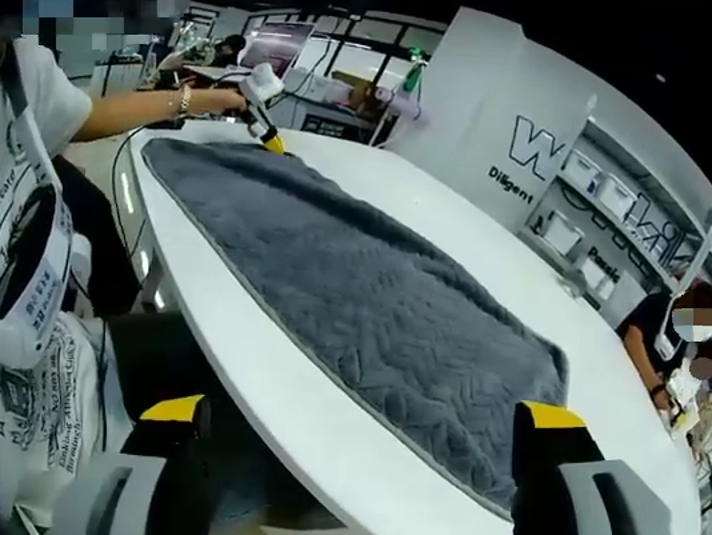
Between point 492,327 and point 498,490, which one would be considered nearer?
point 498,490

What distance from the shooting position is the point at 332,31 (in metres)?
3.572

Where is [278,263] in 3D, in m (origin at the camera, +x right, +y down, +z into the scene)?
(-0.078, -0.004, 0.275)

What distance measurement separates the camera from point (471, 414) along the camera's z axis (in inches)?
8.27

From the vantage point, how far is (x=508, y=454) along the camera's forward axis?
182 millimetres

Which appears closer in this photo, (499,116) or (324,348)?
(324,348)

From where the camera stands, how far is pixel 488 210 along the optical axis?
2.550 metres

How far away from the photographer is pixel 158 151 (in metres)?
0.347

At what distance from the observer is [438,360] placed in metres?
0.253

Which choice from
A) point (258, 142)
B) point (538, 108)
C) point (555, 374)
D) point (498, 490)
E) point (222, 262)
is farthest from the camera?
point (538, 108)

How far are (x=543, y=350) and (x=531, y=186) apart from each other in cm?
252.2

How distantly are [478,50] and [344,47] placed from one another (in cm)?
250.2

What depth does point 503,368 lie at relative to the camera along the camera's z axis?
11.03 inches

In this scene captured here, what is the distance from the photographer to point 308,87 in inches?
79.86

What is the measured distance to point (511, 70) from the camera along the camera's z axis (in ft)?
6.404

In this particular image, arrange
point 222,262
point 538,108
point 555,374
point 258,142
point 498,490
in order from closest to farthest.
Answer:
point 498,490
point 222,262
point 555,374
point 258,142
point 538,108

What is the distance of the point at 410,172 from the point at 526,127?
2034mm

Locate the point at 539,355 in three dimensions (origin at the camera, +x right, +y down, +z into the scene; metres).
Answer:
(0.269, 0.130, 0.336)

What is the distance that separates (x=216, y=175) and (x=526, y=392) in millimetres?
503

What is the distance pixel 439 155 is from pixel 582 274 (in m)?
2.131

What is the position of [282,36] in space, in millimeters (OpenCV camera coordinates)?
(-264, -805, 710)

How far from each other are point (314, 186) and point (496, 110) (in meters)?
2.693
